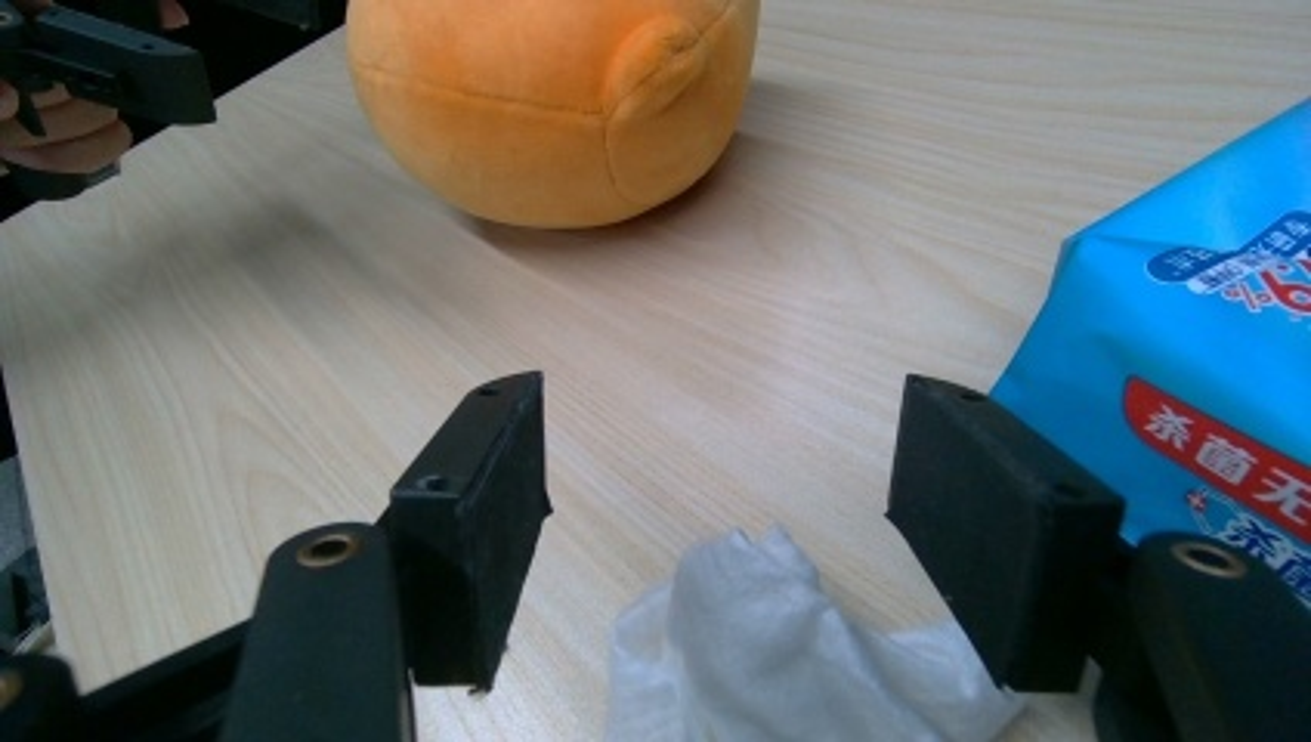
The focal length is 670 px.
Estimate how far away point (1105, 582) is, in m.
0.064
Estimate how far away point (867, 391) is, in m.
0.178
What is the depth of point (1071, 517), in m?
0.063
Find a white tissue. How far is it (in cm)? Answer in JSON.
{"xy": [743, 663], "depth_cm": 10.5}
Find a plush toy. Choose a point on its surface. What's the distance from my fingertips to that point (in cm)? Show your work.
Where the fingertips would meet: pixel (707, 410), depth ≈ 11.2 cm
Plush toy: pixel (551, 106), depth ≈ 19.6 cm
Forward = object depth − fingertip depth = 19.6 − 11.2 = 8.4 cm
Right of the fingertips ≈ -3.9 cm
Down from the fingertips ≈ -8.4 cm
Distance = √(forward² + right² + down²) = √(8.4² + (-3.9)² + (-8.4)²) = 12.5 cm
